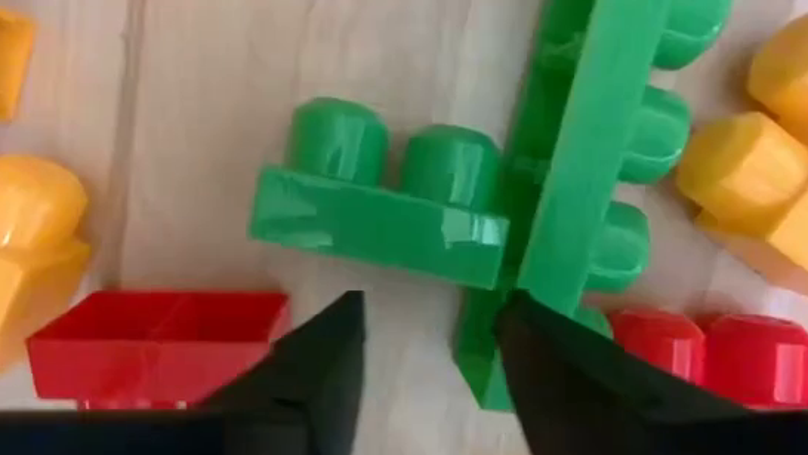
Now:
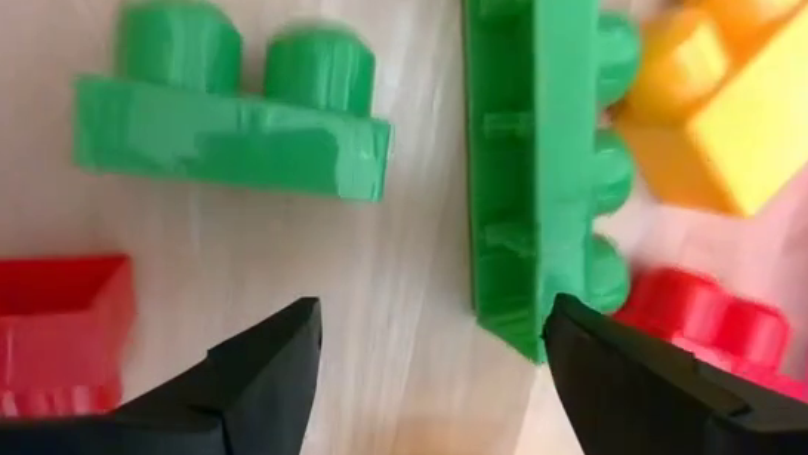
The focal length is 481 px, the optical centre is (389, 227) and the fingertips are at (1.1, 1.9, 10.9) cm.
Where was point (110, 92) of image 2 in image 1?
[282, 179]
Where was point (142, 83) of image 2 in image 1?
[306, 174]
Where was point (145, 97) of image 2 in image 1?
[308, 185]
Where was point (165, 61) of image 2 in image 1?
[325, 156]
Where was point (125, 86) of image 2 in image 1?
[293, 175]
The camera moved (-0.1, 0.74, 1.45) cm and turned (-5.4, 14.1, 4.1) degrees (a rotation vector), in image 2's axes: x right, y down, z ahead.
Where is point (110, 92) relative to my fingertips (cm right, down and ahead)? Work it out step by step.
In image 1: (282, 179)
Lens distortion: small
With the camera's turn undone = (282, 179) rotated by (5.4, -14.1, -4.1) degrees = (140, 139)
Shift in y = 139 − 92 = 47 px
Pixels from centre = 139 − 227 = -88 px
Depth = (focal length × move down − pixels from centre × move ahead) ÷ shift = (481 × 0.74 − (-88) × 1.45) ÷ 47 = (355.94 − (-127.6)) ÷ 47 = 483.54 ÷ 47 = 10.3 cm
Right of the camera = (x − centre x) × depth ÷ focal length = (110 − 389) × 10.3 ÷ 481 = -6.0 cm
Down from the camera = (y − centre y) × depth ÷ focal length = (92 − 227) × 10.3 ÷ 481 = -2.9 cm
From the fingertips = (right, down, depth) − fingertips = (-6.0, -2.9, 10.3) − (1.1, 1.9, 10.9) = (-7.1, -4.8, -0.6) cm
Would closing now pinch that exact spot? no
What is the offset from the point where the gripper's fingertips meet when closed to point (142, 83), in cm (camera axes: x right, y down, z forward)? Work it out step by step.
In image 1: (306, 174)
Lens distortion: small
With the camera's turn undone = (306, 174) rotated by (5.4, -14.1, -4.1) degrees = (168, 132)
Shift in y = 132 − 83 = 49 px
Pixels from centre = 132 − 227 = -95 px
Depth = (focal length × move down − pixels from centre × move ahead) ÷ shift = (481 × 0.74 − (-95) × 1.45) ÷ 49 = (355.94 − (-137.75)) ÷ 49 = 493.69 ÷ 49 = 10.1 cm
Right of the camera = (x − centre x) × depth ÷ focal length = (142 − 389) × 10.1 ÷ 481 = -5.2 cm
Down from the camera = (y − centre y) × depth ÷ focal length = (83 − 227) × 10.1 ÷ 481 = -3.0 cm
From the fingertips = (right, down, depth) − fingertips = (-5.2, -3.0, 10.1) − (1.1, 1.9, 10.9) = (-6.3, -4.9, -0.8) cm
Would closing now pinch that exact spot? no
